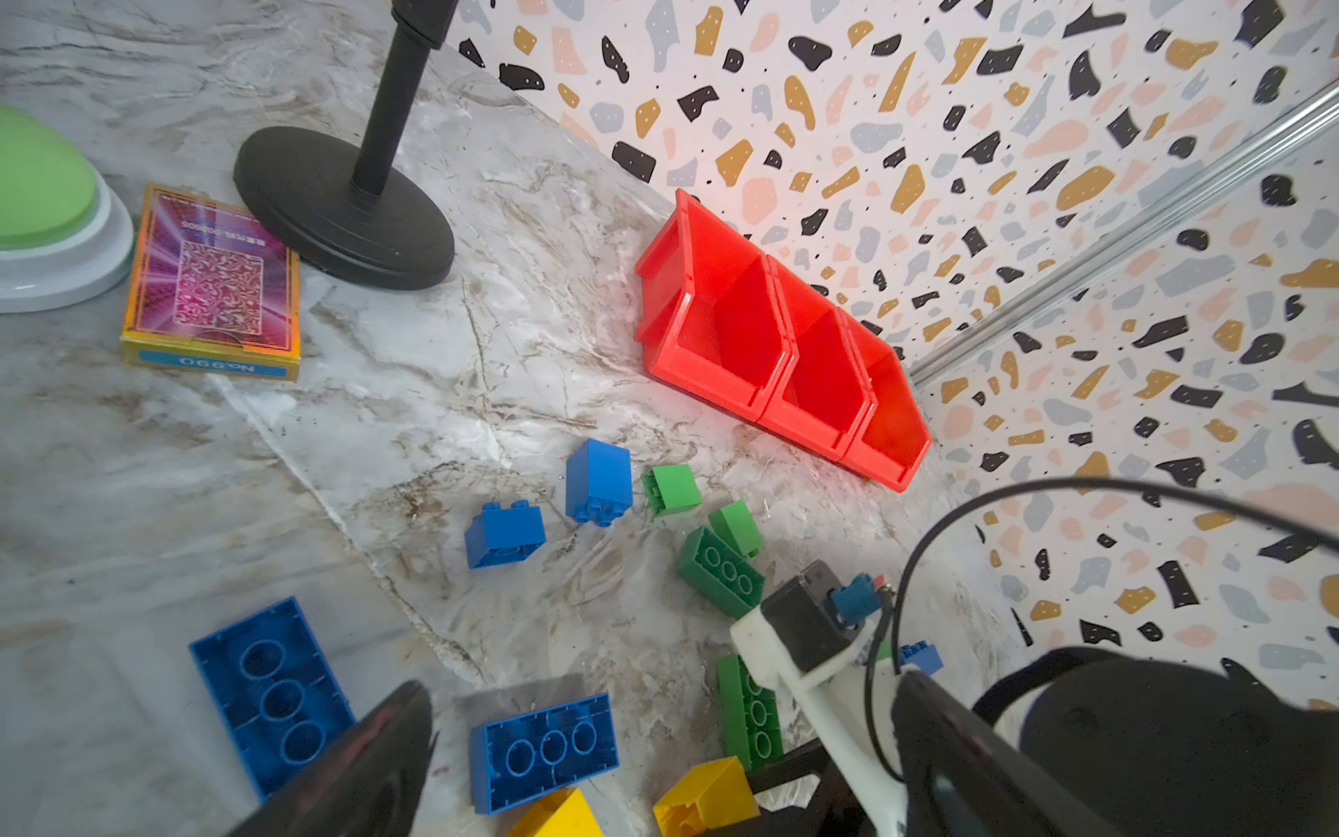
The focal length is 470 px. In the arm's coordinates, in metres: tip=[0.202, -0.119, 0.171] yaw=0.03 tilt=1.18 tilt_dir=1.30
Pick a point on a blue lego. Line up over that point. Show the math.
Blue lego: at (267, 675)
Spot straight below the gripper: (431, 763)
Error right in the picture ~ -0.068 m
Error up in the picture ~ 0.023 m
Picture right, in the arm's axes = (cos(yaw), sin(yaw)) = (cos(0.03), sin(0.03)) = (1.000, 0.030)
Picture up, in the arm's axes = (-sin(yaw), cos(yaw)) = (-0.030, 1.000)
Move = error right * picture right + error up * picture up = -0.068 * (1.000, 0.030) + 0.023 * (-0.030, 1.000) = (-0.069, 0.021) m
New position = tip + move = (0.202, -0.119) + (-0.069, 0.021) = (0.133, -0.098) m
Distance to move = sqrt((-0.069)**2 + 0.021**2) = 0.072 m
Already lined up (within 0.02 m)? 0.072 >= 0.02, so no
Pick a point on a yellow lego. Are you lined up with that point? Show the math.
Yellow lego: at (708, 800)
Spot straight below the gripper: (431, 763)
Error right in the picture ~ 0.126 m
Error up in the picture ~ -0.013 m
Picture right, in the arm's axes = (cos(yaw), sin(yaw)) = (cos(0.03), sin(0.03)) = (1.000, 0.030)
Picture up, in the arm's axes = (-sin(yaw), cos(yaw)) = (-0.030, 1.000)
Move = error right * picture right + error up * picture up = 0.126 * (1.000, 0.030) + (-0.013) * (-0.030, 1.000) = (0.126, -0.009) m
New position = tip + move = (0.202, -0.119) + (0.126, -0.009) = (0.328, -0.128) m
Distance to move = sqrt(0.126**2 + (-0.009)**2) = 0.126 m
Lined up (within 0.02 m)? 0.126 >= 0.02, so no
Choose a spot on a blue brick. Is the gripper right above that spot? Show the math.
Blue brick: at (504, 536)
Spot straight below the gripper: (431, 763)
Error right in the picture ~ 0.005 m
Error up in the picture ~ 0.090 m
Picture right, in the arm's axes = (cos(yaw), sin(yaw)) = (cos(0.03), sin(0.03)) = (1.000, 0.030)
Picture up, in the arm's axes = (-sin(yaw), cos(yaw)) = (-0.030, 1.000)
Move = error right * picture right + error up * picture up = 0.005 * (1.000, 0.030) + 0.090 * (-0.030, 1.000) = (0.002, 0.090) m
New position = tip + move = (0.202, -0.119) + (0.002, 0.090) = (0.204, -0.029) m
Distance to move = sqrt(0.002**2 + 0.090**2) = 0.090 m
Lined up (within 0.02 m)? 0.090 >= 0.02, so no
